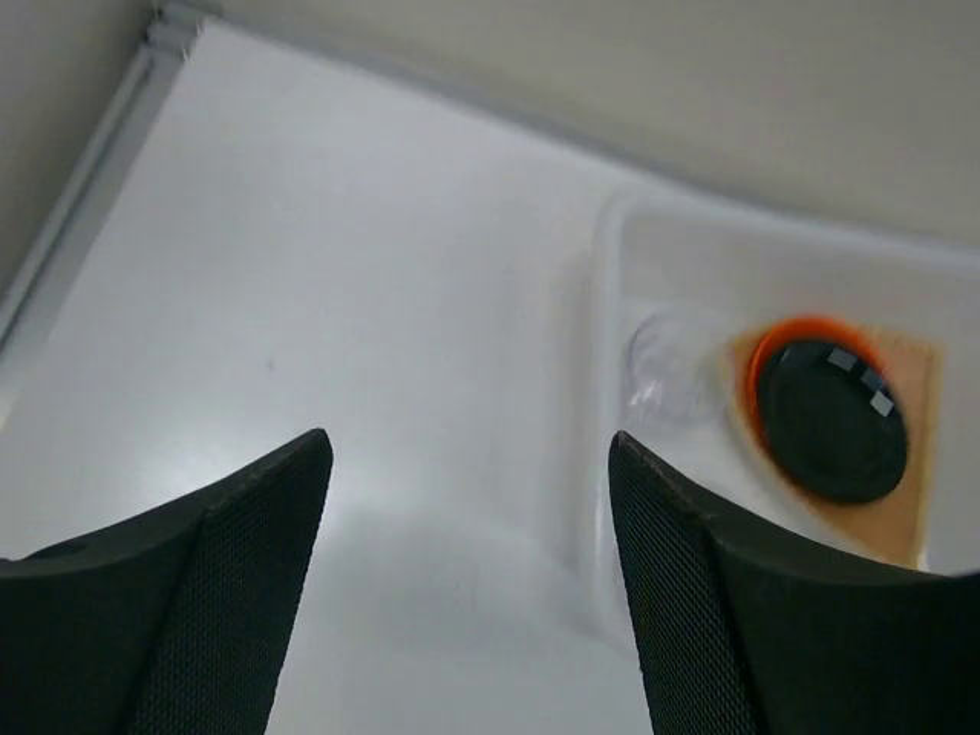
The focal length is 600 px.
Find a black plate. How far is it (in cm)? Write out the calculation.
Location: (829, 409)
Edges: (813, 341), (852, 502)
Size in pixels = sqrt((852 - 813)**2 + (502 - 341)**2) = 166 px
Actual size ~ 14.1 cm
Depth = focal length * actual size / size in pixels = 600 * 14.1 / 166 = 51.0 cm
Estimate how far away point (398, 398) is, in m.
0.468
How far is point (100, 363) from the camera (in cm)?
43.0
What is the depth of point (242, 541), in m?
0.099
